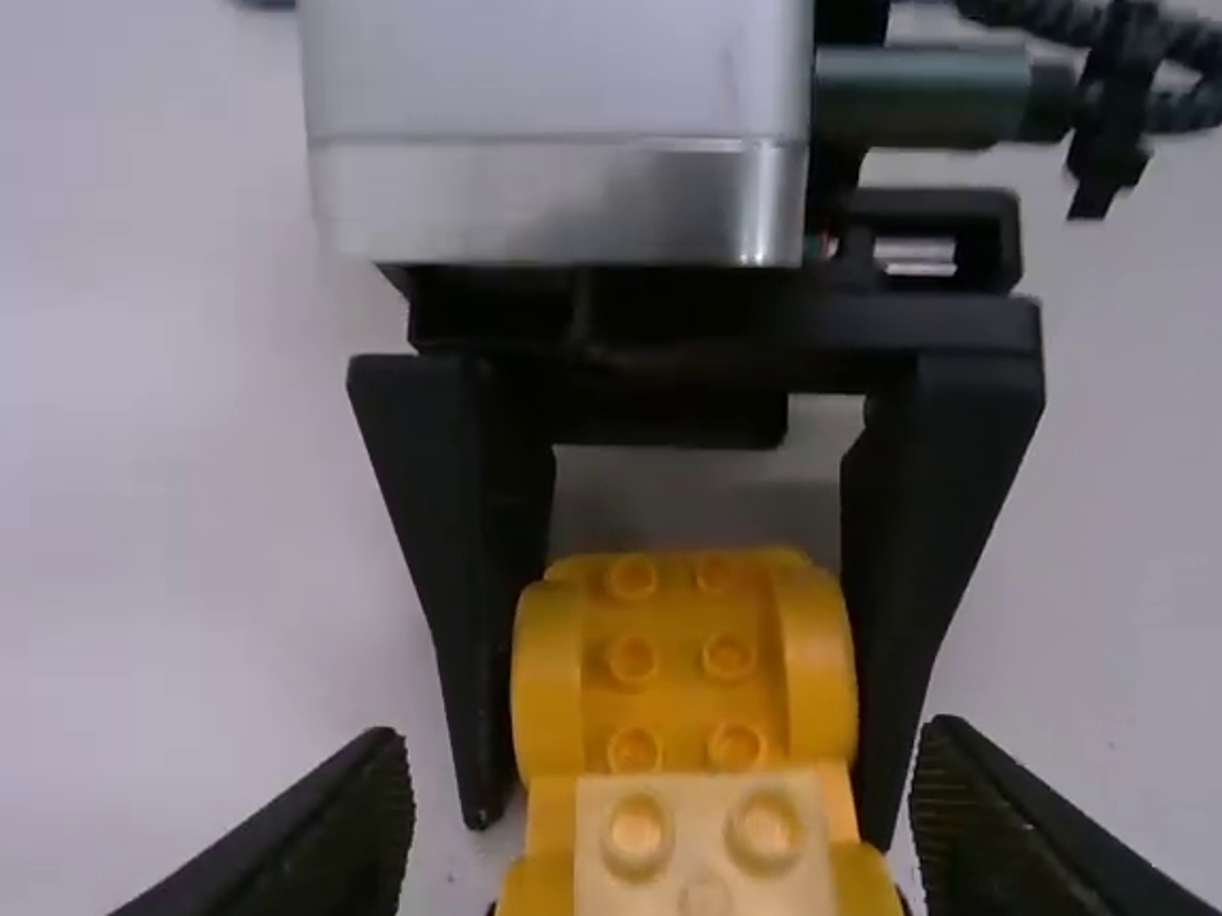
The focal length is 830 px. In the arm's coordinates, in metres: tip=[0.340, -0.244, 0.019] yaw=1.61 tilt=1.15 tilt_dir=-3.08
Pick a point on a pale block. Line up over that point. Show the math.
Pale block: pixel (704, 893)
Spot straight below the gripper: (670, 805)
Gap right in the picture ~ 0.005 m
Gap up in the picture ~ -0.010 m
Picture right, in the arm's axes = (cos(yaw), sin(yaw)) = (cos(1.61), sin(1.61)) = (-0.039, 0.999)
Picture up, in the arm's axes = (-sin(yaw), cos(yaw)) = (-0.999, -0.039)
Move = gap right * picture right + gap up * picture up = 0.005 * (-0.039, 0.999) + (-0.010) * (-0.999, -0.039) = (0.010, 0.005) m
New position = tip + move = (0.340, -0.244) + (0.010, 0.005) = (0.350, -0.239) m
Length of the move = sqrt(0.010**2 + 0.005**2) = 0.011 m
Lined up before moving (within 0.02 m)? 0.011 < 0.02, so yes
